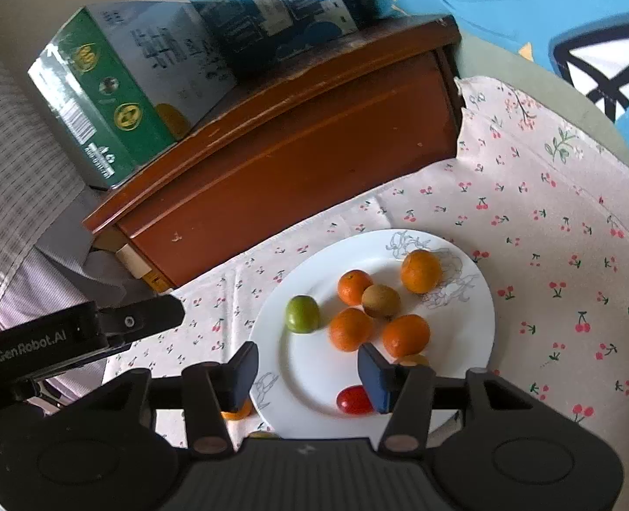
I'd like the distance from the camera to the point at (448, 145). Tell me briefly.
350 mm from the camera.
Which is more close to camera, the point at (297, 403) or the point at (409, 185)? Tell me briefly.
The point at (297, 403) is nearer.
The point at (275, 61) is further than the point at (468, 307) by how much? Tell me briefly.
About 266 mm.
